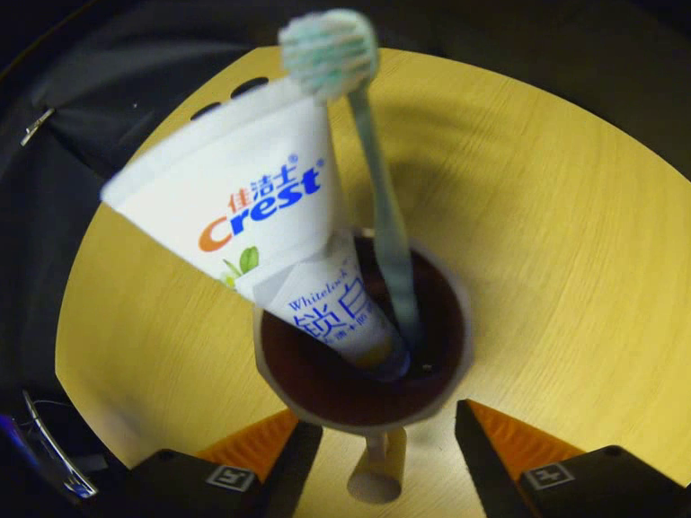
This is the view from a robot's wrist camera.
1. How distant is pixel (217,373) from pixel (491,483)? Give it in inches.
My estimate is 8.3 in.
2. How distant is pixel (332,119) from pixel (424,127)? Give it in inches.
My estimate is 3.6 in.
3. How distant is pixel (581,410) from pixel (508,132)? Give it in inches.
My estimate is 10.8 in.
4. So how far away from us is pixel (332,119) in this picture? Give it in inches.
Estimated at 10.1 in.
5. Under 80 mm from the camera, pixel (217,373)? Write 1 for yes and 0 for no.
0
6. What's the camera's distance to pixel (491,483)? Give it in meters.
0.062 m.
